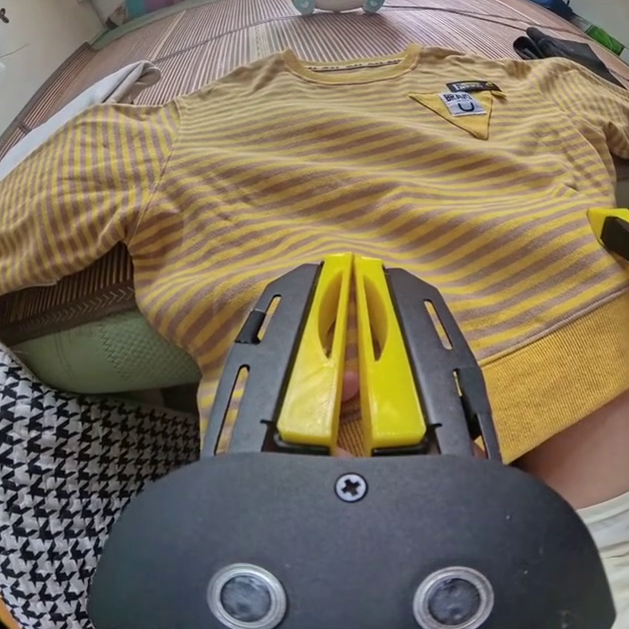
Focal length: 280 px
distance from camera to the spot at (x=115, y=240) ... 10 in
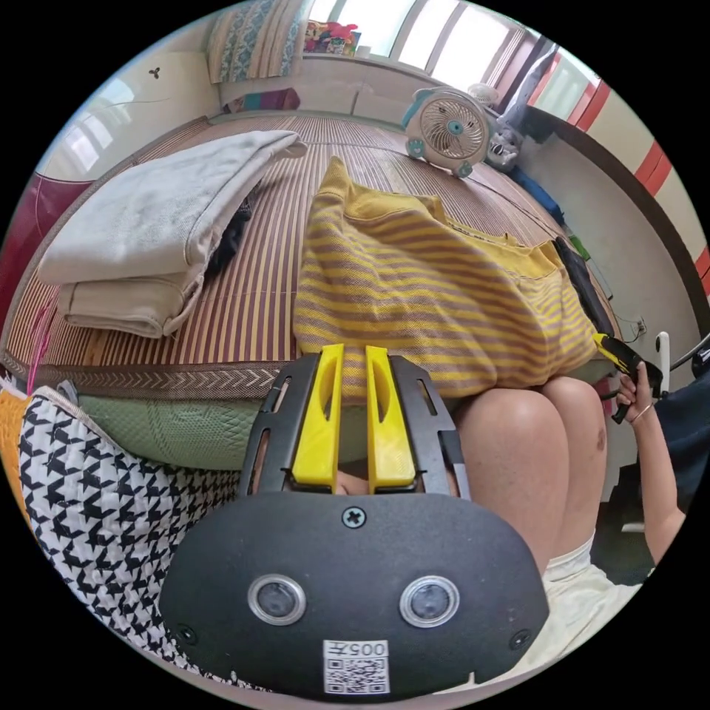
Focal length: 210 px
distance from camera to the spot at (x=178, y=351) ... 7 in
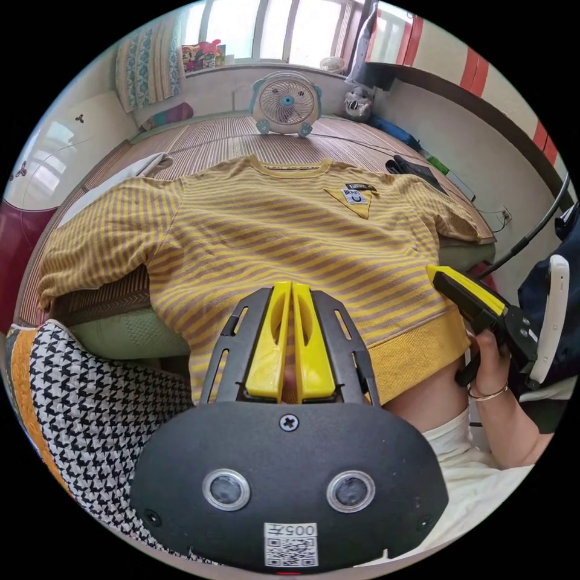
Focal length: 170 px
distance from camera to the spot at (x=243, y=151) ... 18 in
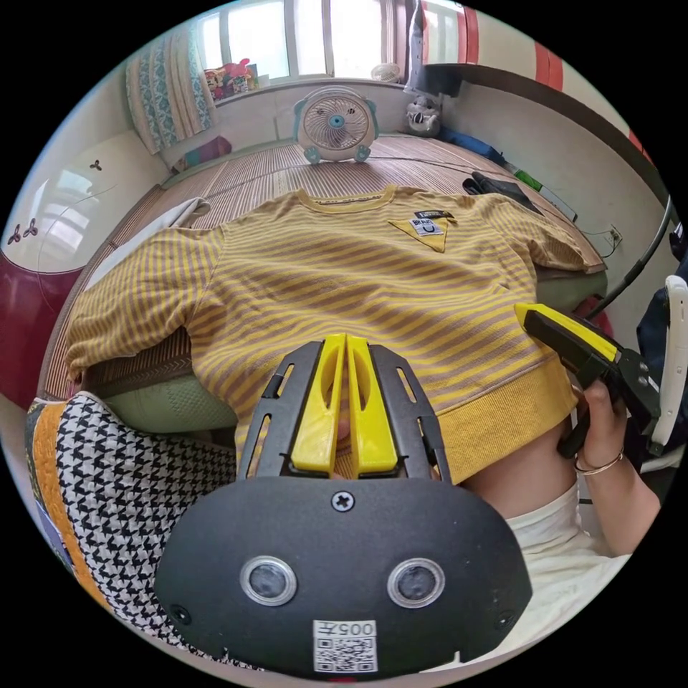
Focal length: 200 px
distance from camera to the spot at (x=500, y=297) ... 9 in
